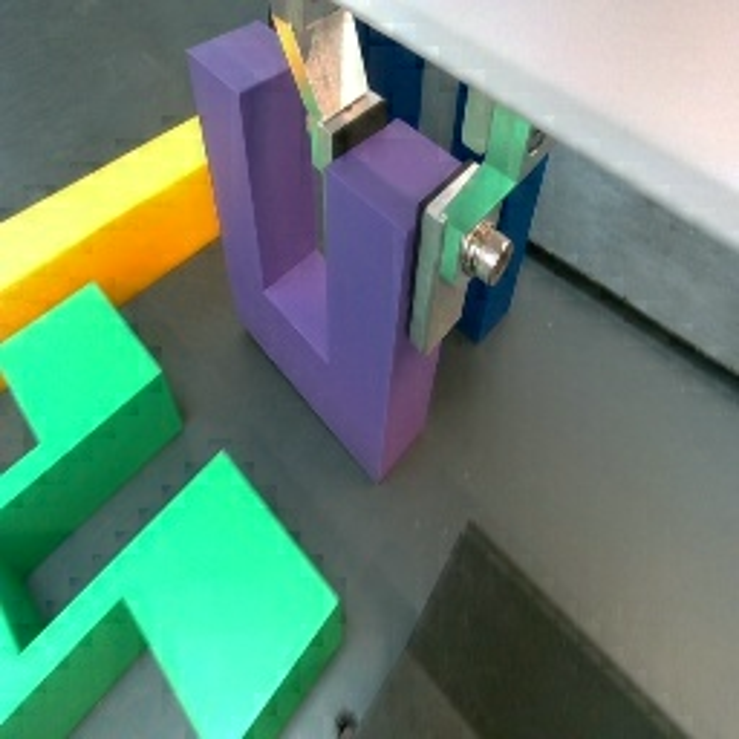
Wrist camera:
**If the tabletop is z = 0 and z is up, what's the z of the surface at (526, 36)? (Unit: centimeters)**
14.4

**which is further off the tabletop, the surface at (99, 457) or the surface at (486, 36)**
surface at (486, 36)

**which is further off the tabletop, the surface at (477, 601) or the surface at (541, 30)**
surface at (541, 30)

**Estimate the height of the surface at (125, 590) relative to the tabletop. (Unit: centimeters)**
3.0

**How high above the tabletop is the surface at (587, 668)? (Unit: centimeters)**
3.6

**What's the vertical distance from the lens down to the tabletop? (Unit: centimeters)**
16.9

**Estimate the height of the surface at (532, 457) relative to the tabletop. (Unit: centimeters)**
0.0

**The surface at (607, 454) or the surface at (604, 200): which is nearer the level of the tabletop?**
surface at (607, 454)

